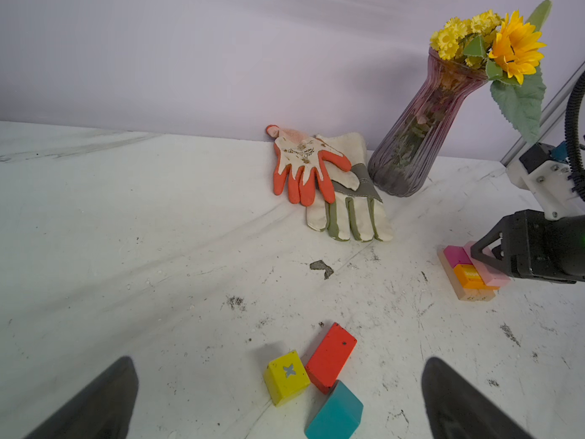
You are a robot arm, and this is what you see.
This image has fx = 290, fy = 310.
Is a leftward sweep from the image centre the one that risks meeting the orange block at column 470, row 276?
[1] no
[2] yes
1
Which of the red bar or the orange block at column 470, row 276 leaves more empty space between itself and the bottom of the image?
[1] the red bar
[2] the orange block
2
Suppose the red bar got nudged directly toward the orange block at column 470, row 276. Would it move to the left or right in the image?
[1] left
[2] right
2
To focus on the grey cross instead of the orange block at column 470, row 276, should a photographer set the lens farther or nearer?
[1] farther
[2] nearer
2
